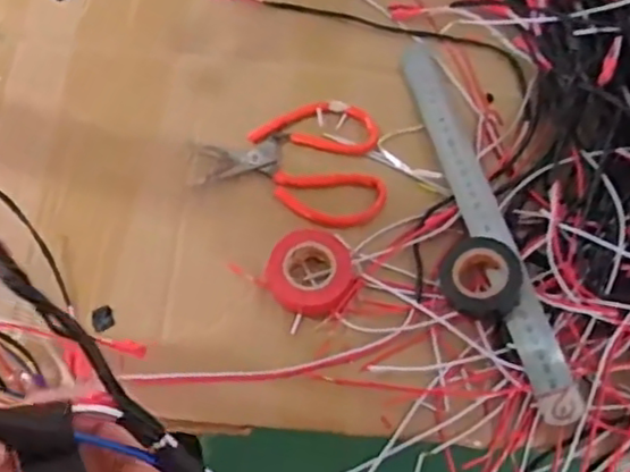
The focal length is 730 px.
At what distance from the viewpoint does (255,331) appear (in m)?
0.51

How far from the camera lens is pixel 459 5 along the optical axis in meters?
0.62

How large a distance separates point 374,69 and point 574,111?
162 millimetres

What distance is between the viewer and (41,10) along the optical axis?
2.014 ft

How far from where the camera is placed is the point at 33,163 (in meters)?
0.56

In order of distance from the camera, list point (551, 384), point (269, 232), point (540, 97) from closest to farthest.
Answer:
point (551, 384), point (269, 232), point (540, 97)

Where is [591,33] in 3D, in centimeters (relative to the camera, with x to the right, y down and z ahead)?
(22.1, -16.2, 58.7)

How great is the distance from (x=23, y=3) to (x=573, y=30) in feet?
1.51

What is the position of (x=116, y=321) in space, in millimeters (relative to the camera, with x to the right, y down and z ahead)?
(-139, 60, 508)

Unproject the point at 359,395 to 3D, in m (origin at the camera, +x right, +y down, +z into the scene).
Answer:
(0.030, 0.107, 0.491)

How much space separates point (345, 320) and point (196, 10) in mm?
297

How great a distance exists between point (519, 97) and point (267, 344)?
0.949 feet

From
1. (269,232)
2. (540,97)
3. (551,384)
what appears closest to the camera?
(551,384)

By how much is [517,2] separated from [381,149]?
178 millimetres

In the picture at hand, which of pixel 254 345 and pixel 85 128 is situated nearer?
pixel 254 345

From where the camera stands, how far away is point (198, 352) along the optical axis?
1.651ft

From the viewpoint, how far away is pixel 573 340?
503mm

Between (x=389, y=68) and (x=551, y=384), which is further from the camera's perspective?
(x=389, y=68)

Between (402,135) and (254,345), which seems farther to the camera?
(402,135)

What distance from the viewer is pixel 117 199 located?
1.800ft

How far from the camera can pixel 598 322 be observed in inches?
19.63

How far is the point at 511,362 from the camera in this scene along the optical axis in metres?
0.50

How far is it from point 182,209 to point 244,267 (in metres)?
0.07
